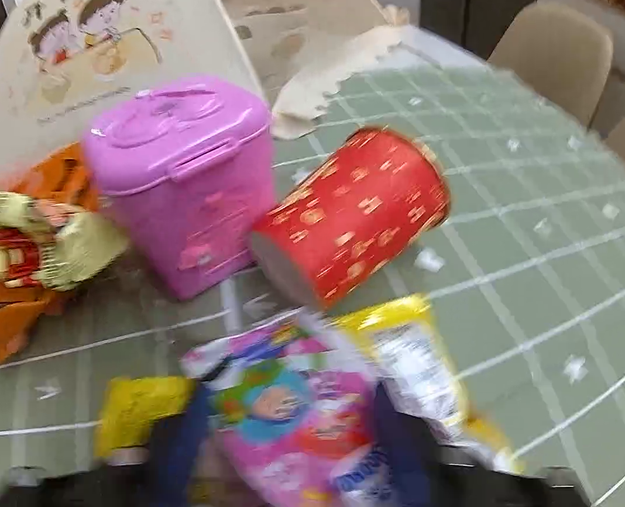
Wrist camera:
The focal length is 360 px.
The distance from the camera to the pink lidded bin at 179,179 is 12.1 cm.
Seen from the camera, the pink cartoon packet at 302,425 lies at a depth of 9.6 cm.
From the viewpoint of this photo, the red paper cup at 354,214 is 15.4 cm away.
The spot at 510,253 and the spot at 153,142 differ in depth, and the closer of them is the spot at 153,142.
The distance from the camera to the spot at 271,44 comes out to 34.6 cm.
